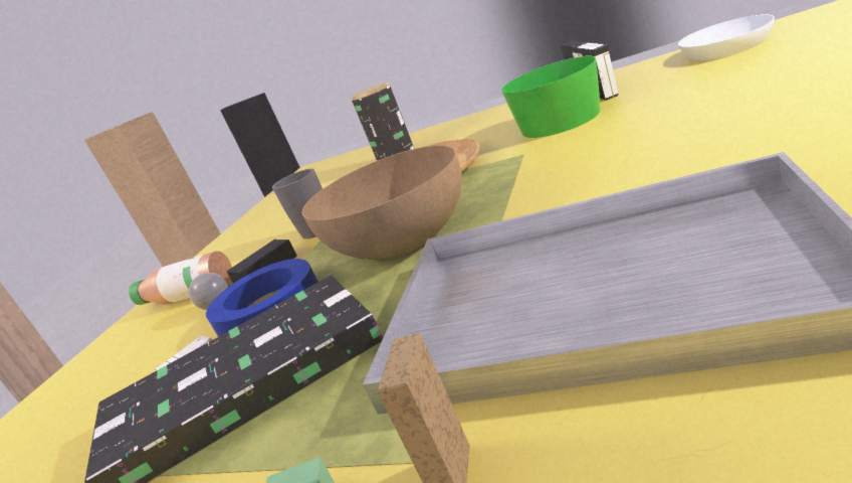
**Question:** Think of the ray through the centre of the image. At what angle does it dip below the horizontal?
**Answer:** 22°.

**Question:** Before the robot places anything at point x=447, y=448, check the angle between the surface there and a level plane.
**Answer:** 90°.

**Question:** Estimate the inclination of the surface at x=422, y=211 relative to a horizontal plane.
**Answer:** 75°.

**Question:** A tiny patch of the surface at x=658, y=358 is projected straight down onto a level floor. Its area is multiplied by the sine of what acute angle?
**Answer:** 0°.

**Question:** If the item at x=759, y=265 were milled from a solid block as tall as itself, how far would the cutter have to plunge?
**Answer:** 2.0 centimeters.

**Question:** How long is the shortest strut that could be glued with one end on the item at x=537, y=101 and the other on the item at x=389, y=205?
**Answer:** 17.7 centimeters.

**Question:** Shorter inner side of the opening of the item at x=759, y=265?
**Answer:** 18.9 centimeters.

